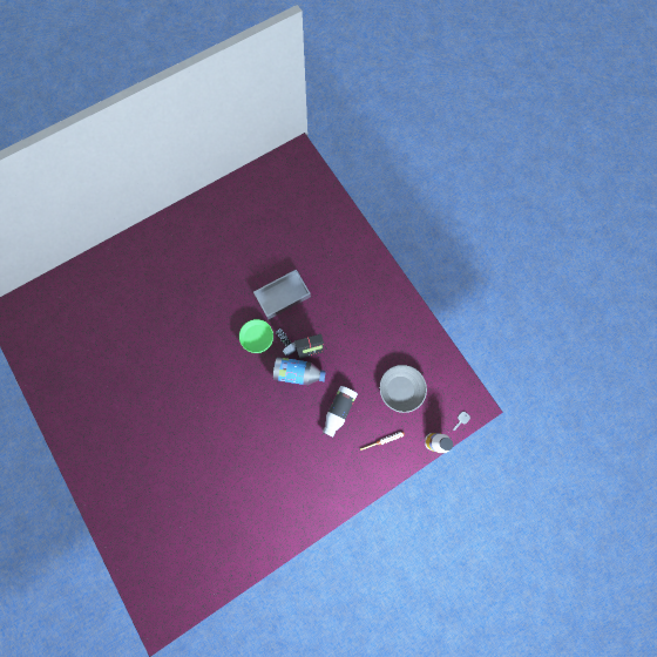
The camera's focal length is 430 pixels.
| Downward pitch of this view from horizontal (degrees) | 77 |
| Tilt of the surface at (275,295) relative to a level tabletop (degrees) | 1 |
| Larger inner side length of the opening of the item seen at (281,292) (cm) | 12.9 |
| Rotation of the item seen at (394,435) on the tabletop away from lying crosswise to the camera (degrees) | 20 |
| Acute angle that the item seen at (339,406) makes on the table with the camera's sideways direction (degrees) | 64 |
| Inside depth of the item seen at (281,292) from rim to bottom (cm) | 2.7 |
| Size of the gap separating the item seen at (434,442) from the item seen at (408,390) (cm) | 7.5 |
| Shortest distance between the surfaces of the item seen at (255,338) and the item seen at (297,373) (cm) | 3.7 |
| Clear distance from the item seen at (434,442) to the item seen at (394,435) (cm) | 5.7 |
